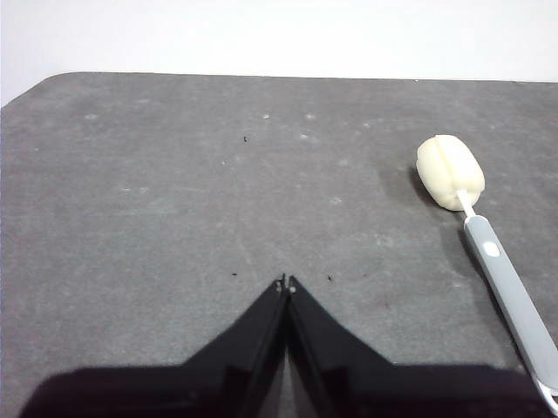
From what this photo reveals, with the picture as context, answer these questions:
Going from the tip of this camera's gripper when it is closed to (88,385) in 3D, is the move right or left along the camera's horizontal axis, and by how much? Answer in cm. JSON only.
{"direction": "left", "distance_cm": 2.7}

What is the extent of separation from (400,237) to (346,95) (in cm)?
36.8

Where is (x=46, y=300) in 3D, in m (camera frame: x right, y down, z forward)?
(-0.161, 0.062, 0.269)

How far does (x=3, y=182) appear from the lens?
15.25 inches

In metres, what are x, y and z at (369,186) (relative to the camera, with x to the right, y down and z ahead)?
(0.087, -0.024, 0.411)

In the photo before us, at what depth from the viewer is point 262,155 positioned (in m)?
0.46

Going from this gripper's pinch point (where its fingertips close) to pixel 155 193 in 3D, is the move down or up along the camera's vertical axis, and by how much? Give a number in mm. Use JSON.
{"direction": "up", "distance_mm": 42}

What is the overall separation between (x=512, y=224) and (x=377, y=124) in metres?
0.24

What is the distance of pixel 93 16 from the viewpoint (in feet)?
2.11

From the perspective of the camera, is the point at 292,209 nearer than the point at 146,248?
No

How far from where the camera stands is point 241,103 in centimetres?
59.8

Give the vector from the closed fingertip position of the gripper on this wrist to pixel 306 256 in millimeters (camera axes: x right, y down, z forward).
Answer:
(17, 11, 184)

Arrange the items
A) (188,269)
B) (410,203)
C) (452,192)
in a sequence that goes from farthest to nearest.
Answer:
(410,203)
(452,192)
(188,269)

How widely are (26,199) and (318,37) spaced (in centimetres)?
51.3

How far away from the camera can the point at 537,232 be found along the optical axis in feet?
1.17

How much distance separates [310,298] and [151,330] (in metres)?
0.18

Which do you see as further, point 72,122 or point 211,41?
point 211,41

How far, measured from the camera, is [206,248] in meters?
0.32

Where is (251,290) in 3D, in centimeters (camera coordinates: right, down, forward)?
(-2.4, 5.8, 28.4)

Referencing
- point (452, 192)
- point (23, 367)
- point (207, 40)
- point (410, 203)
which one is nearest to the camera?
point (23, 367)

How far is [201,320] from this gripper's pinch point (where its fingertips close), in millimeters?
146

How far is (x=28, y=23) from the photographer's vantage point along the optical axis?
25.27 inches

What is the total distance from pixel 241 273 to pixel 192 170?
0.17 m

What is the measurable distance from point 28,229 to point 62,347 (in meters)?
0.14

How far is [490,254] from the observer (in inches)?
11.96

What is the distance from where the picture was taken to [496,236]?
321 millimetres

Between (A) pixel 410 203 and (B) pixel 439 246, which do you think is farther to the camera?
(A) pixel 410 203
